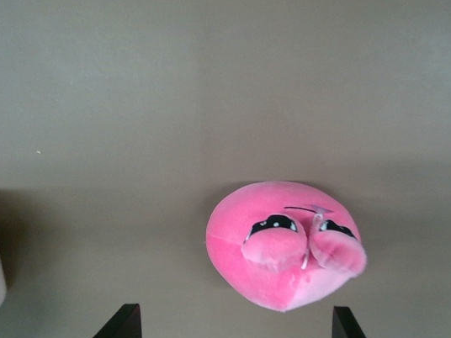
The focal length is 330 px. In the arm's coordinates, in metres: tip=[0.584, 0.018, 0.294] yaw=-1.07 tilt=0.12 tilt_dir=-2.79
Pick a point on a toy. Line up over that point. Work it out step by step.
Toy: pixel (283, 242)
Spot straight below the gripper: (251, 225)
Gap right in the image ≈ 0.027 m
Gap up in the image ≈ -0.003 m
Image right, in the arm's axes = (cos(yaw), sin(yaw)) = (cos(-1.07), sin(-1.07)) = (0.480, -0.877)
Image up, in the arm's axes = (-sin(yaw), cos(yaw)) = (0.877, 0.480)
Move = gap right × image right + gap up × image up = 0.027 × (0.480, -0.877) + (-0.003) × (0.877, 0.480) = (0.010, -0.025) m
Goal = tip + move = (0.584, 0.018) + (0.010, -0.025) = (0.594, -0.007) m
Distance to move = √(0.010² + (-0.025)²) = 0.027 m
Lined up before moving (within 0.02 m)? 0.027 ≥ 0.02, so no
